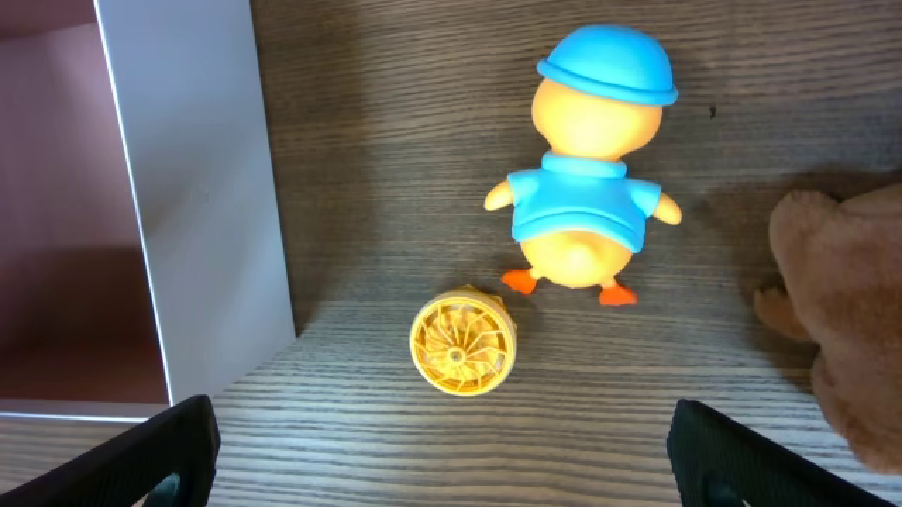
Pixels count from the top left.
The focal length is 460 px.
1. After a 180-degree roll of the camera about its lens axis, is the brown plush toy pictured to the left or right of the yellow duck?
left
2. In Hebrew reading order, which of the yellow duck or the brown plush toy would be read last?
the yellow duck
